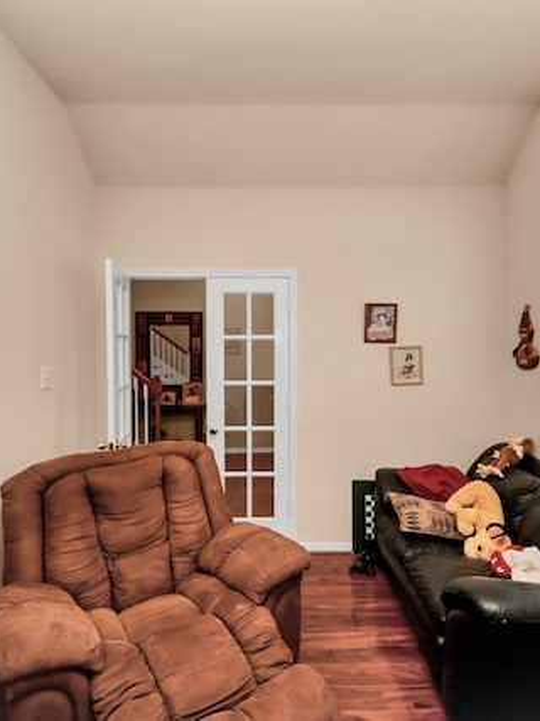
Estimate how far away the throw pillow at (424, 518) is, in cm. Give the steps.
Edges: (386, 493), (462, 538)
True size ≈ 45.9 cm
Apparent size = √((462 - 386)² + (538 - 493)²) = 88 px
Focal length ≈ 460 px
Depth = focal length × true size / apparent size = 460 × 45.9 / 88 = 239.9 cm
